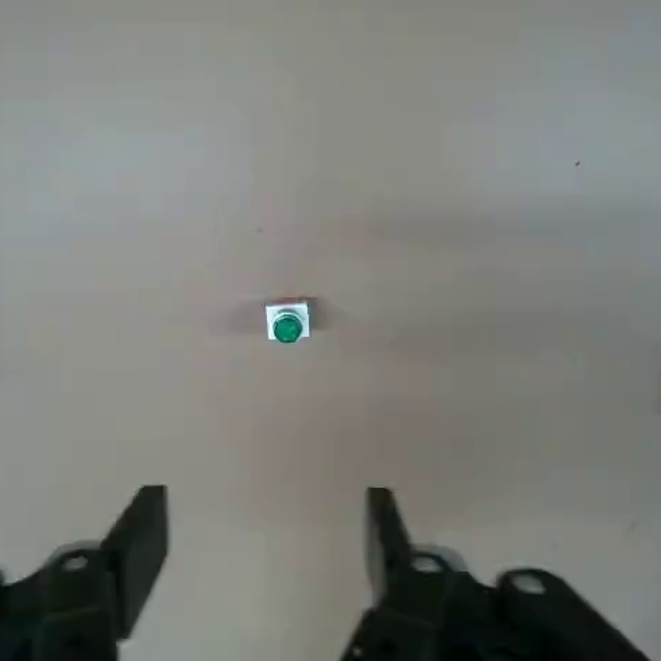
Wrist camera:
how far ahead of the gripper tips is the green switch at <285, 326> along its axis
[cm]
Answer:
31.0
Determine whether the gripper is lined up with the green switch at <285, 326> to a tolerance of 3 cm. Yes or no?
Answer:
Yes.
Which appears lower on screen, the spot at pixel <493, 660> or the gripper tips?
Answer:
The spot at pixel <493, 660>.
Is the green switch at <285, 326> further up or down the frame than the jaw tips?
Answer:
Up.
